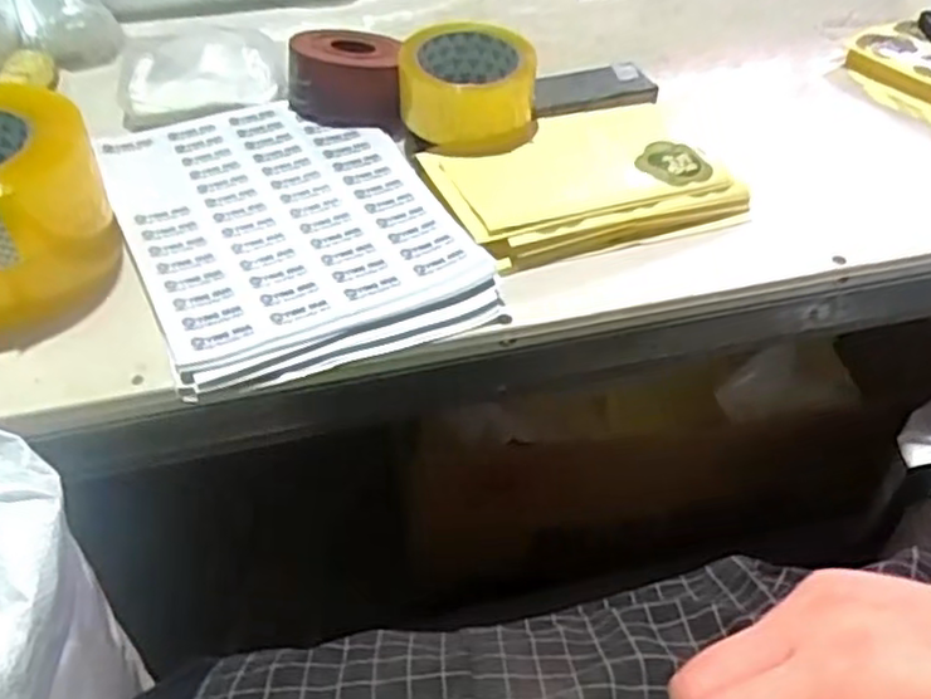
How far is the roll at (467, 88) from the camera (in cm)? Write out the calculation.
Edges: (398, 88), (534, 88)
Physical span ≈ 10.6 cm
Span in the image = 534 − 398 = 136 px
Focal length ≈ 850 px
Distance from the camera = focal length × physical span ÷ span in the image = 850 × 10.6 ÷ 136 = 66.2 cm
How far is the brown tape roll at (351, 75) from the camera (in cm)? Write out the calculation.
Edges: (287, 82), (398, 81)
Physical span ≈ 8.9 cm
Span in the image = √((398 − 287)² + (82 − 81)²) = 111 px
Distance from the camera = focal length × physical span ÷ span in the image = 850 × 8.9 ÷ 111 = 68.2 cm
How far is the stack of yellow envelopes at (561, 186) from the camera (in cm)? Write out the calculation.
Edges: (415, 156), (749, 208)
Physical span ≈ 25.3 cm
Span in the image = √((749 − 415)² + (208 − 156)²) = 338 px
Distance from the camera = focal length × physical span ÷ span in the image = 850 × 25.3 ÷ 338 = 63.6 cm
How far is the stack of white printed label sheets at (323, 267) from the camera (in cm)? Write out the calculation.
Edges: (169, 355), (495, 261)
Physical span ≈ 23.8 cm
Span in the image = √((495 − 169)² + (355 − 261)²) = 339 px
Distance from the camera = focal length × physical span ÷ span in the image = 850 × 23.8 ÷ 339 = 59.7 cm
